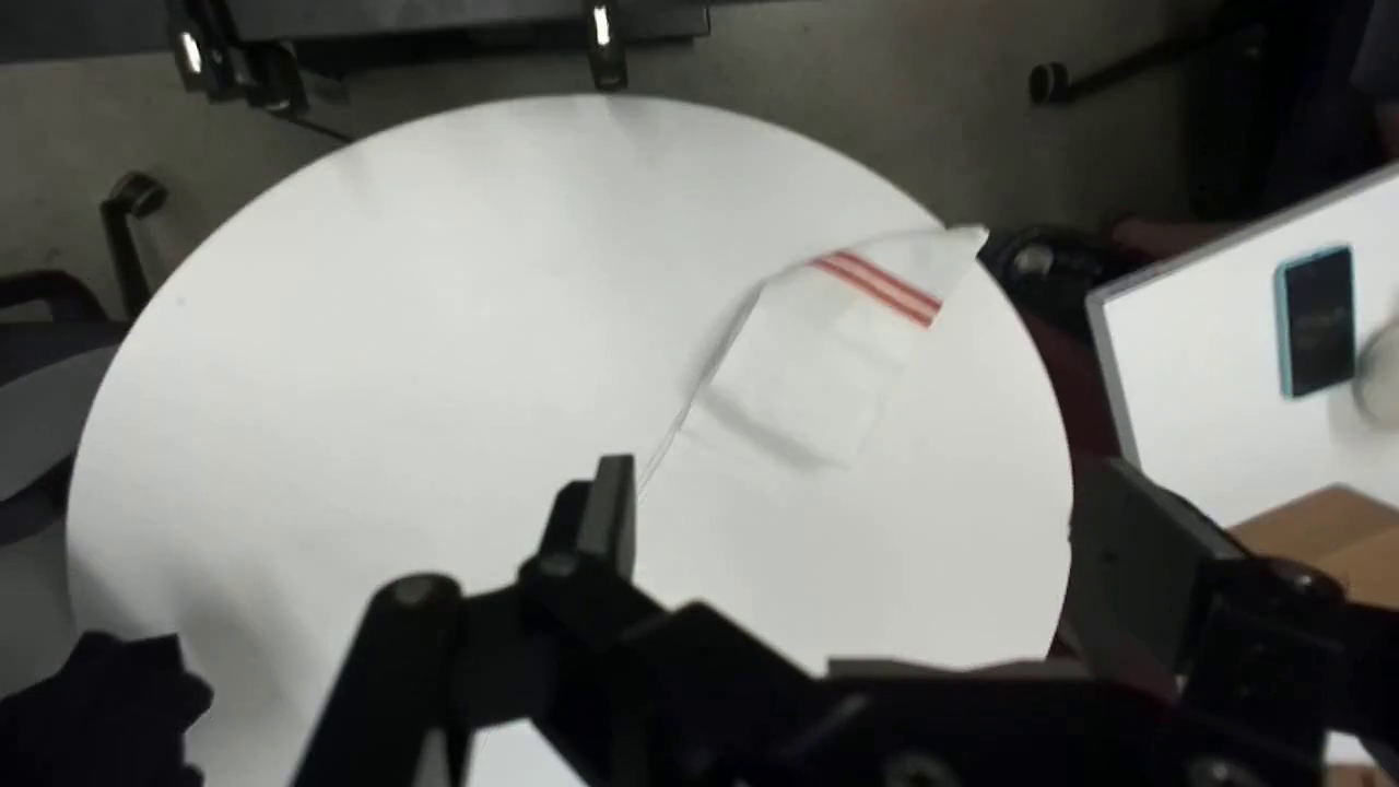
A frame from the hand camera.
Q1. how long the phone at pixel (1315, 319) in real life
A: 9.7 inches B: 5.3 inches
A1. B: 5.3 inches

